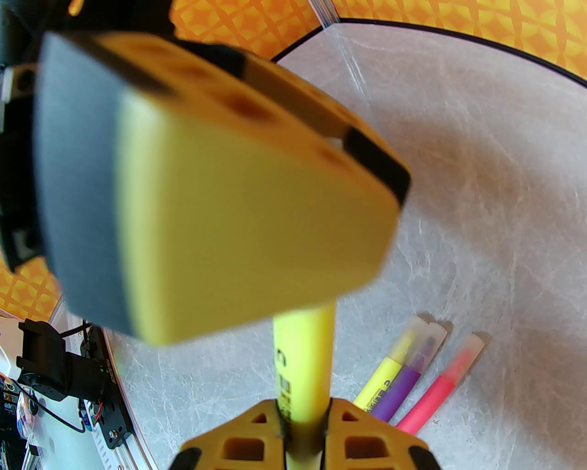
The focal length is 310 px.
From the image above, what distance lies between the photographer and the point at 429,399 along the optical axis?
17.5 cm

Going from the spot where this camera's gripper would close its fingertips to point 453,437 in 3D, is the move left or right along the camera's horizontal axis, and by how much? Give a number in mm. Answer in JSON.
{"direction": "right", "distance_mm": 107}

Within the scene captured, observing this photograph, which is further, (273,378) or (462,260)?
(273,378)

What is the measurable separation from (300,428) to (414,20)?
0.621m

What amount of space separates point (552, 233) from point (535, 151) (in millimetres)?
94

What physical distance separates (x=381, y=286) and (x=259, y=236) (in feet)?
0.715

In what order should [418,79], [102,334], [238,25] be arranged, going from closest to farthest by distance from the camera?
[418,79] → [102,334] → [238,25]

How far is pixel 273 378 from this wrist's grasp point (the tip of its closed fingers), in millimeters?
165

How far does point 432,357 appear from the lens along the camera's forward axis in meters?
0.192

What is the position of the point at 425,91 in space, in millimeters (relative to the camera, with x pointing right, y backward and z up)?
(160, -314, 199)

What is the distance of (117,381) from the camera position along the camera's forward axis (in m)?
0.327

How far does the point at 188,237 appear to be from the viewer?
0.103ft

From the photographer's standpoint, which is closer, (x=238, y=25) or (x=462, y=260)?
(x=462, y=260)

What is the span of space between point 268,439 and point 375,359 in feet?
0.545

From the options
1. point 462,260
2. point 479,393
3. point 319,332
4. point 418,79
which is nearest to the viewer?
point 319,332

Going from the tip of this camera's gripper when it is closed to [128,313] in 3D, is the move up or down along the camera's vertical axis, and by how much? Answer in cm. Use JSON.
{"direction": "up", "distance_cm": 4.0}

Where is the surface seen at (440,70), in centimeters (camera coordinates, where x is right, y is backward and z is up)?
(19.3, -32.1, 24.4)

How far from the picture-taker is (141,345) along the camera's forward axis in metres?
0.333

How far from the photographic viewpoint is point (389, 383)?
19.3 centimetres

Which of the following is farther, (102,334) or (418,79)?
(102,334)

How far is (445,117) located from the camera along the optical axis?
0.284m

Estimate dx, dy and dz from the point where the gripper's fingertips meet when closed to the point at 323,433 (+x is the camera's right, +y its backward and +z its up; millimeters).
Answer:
(5, 15, -1)

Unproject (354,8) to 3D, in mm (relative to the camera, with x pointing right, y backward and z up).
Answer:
(125, -483, 524)

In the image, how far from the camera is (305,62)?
1.535ft

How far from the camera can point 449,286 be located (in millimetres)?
214

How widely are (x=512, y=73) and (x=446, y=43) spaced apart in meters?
0.126

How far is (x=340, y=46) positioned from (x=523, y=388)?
0.555 meters
